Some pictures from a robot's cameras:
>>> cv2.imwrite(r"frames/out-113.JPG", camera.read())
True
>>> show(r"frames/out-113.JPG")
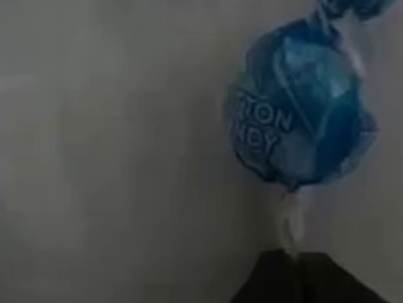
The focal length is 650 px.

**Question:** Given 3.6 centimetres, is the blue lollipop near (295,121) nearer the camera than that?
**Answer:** No

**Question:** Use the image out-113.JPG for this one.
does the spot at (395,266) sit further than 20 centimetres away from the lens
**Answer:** No

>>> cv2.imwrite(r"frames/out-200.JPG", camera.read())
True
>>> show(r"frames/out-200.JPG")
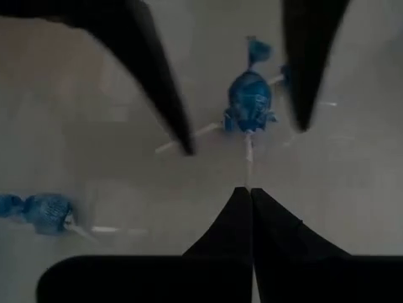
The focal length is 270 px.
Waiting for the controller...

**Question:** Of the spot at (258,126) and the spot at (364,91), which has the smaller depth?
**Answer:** The spot at (258,126)

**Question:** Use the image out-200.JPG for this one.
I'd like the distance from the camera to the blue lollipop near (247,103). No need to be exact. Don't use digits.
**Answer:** Ten centimetres

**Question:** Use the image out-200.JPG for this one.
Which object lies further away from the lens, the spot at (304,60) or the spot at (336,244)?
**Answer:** The spot at (336,244)

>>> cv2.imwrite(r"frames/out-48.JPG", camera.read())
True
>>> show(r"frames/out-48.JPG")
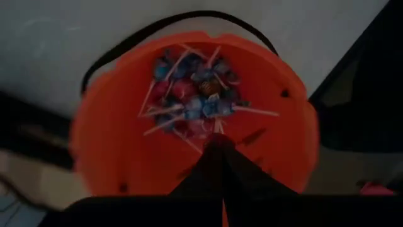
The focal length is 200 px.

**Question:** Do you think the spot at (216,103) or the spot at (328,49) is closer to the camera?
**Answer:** The spot at (216,103)

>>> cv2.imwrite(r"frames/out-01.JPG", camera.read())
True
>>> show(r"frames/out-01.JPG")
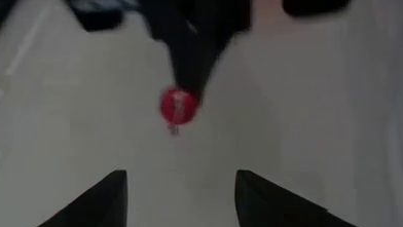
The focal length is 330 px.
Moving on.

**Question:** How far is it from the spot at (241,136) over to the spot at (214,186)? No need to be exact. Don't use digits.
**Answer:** Seven centimetres

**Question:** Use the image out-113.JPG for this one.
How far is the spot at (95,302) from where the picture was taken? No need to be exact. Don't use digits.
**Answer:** Ten centimetres

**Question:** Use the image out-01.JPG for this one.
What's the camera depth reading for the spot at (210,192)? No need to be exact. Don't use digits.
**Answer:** Thirty-four centimetres

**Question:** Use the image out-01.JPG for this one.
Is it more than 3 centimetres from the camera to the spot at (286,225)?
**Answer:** Yes

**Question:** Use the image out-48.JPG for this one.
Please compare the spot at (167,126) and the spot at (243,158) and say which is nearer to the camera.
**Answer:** The spot at (243,158)

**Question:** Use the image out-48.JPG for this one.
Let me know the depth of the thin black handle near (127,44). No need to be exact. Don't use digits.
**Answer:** Twenty-five centimetres

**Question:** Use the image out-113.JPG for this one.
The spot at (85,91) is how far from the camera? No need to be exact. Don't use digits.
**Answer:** Ten centimetres

